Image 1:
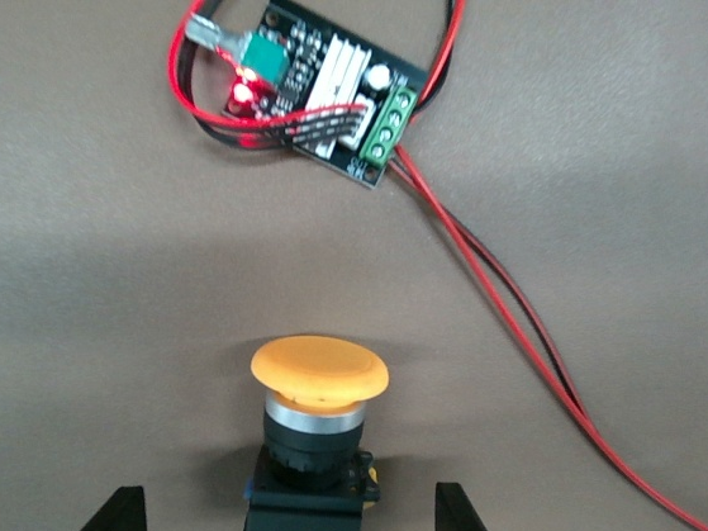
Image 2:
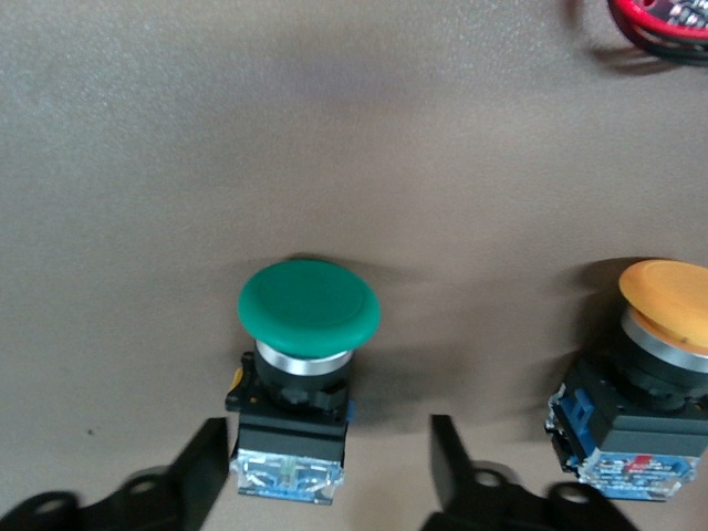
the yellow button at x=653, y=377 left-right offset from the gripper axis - Right 3.8 in
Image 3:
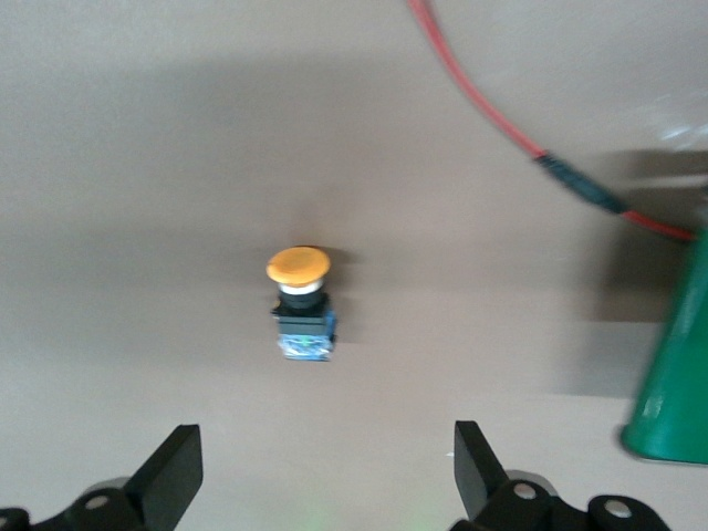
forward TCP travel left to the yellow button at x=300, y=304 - 4.7 in
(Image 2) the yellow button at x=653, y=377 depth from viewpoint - 4.9 in
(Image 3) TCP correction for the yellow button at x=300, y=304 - Left 1.0 in; up 1.2 in
